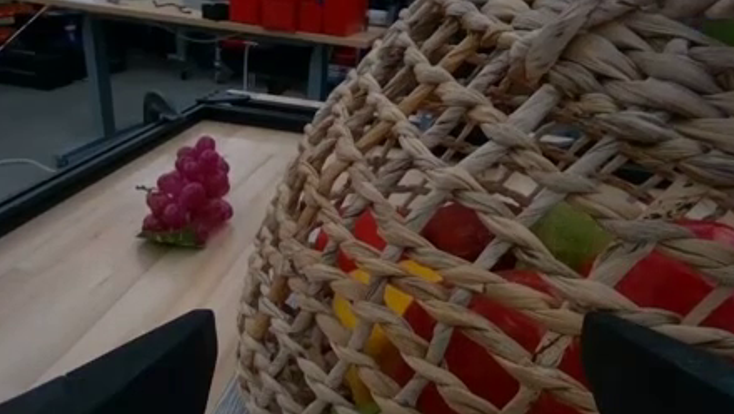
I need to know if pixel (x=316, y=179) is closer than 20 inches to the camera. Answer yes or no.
Yes.

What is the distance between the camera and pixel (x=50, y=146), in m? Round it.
2.87 metres.

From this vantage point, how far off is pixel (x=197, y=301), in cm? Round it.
37 centimetres.

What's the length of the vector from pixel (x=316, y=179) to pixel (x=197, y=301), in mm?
210 millimetres.

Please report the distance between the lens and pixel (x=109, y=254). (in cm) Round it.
42 centimetres.

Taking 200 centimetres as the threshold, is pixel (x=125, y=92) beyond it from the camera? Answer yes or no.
Yes.

